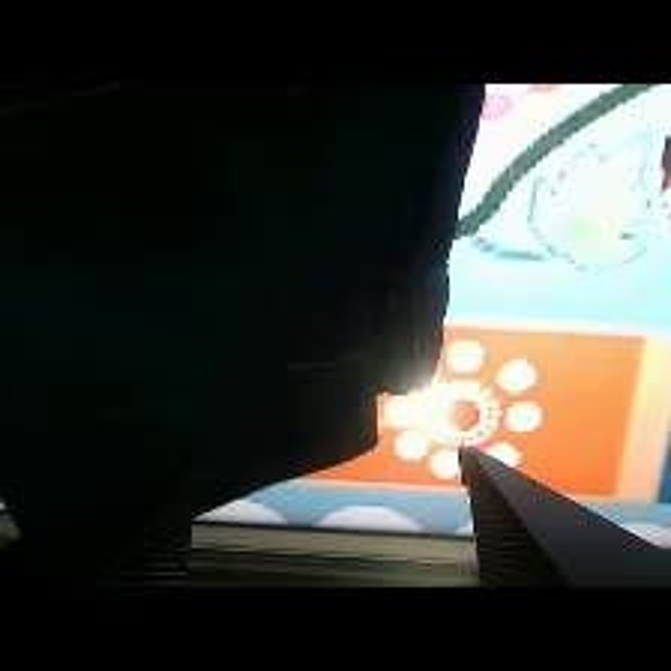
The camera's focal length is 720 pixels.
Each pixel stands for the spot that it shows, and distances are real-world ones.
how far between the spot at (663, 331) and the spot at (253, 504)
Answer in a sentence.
They're about 7.0 inches apart.

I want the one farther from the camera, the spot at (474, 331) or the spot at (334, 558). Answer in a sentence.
The spot at (334, 558) is farther.

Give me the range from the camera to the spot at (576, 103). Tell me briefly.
Roughly 9.3 inches.

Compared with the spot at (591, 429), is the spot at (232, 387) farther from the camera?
nope

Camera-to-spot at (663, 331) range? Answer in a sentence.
Its depth is about 10.3 inches.

